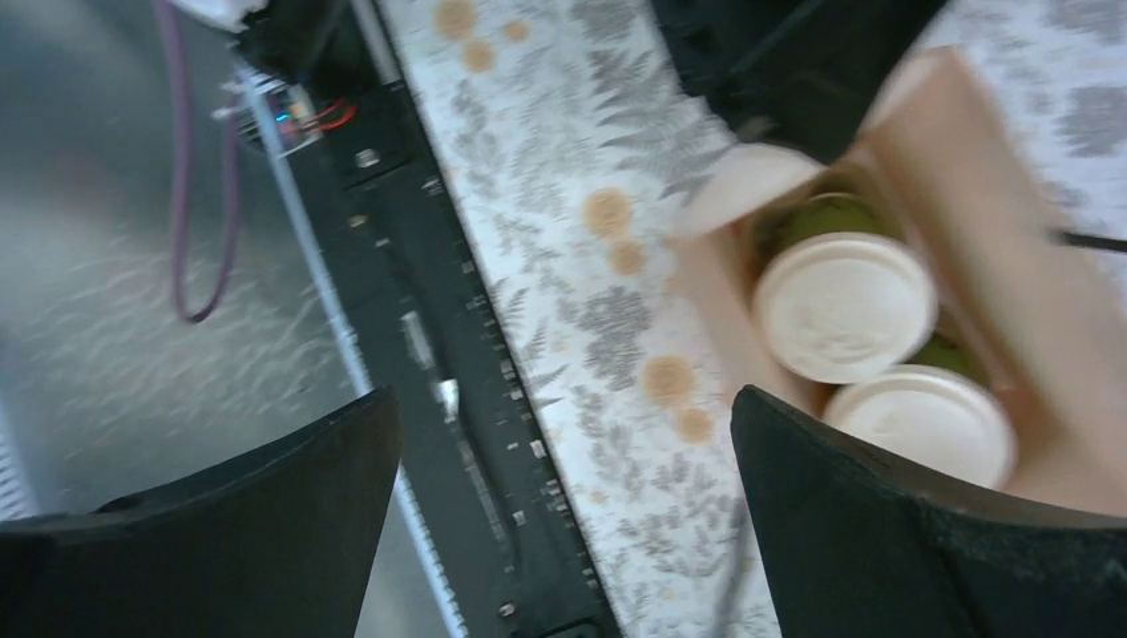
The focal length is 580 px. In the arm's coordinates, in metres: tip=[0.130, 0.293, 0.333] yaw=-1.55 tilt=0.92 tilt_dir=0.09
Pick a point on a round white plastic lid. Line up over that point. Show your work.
Round white plastic lid: at (847, 299)
Where the gripper would land: (607, 364)
Gap right in the image: about 0.124 m
Gap up in the image: about 0.036 m
Image right, in the arm's axes = (cos(yaw), sin(yaw)) = (cos(-1.55), sin(-1.55)) = (0.021, -1.000)
Image up, in the arm's axes = (-sin(yaw), cos(yaw)) = (1.000, 0.021)
Move = gap right * image right + gap up * image up = 0.124 * (0.021, -1.000) + 0.036 * (1.000, 0.021) = (0.039, -0.123) m
Goal = tip + move = (0.130, 0.293) + (0.039, -0.123) = (0.169, 0.170) m
Length of the move = sqrt(0.039^2 + (-0.123)^2) = 0.129 m
Already lined up (within 0.02 m)? 0.129 >= 0.02, so no
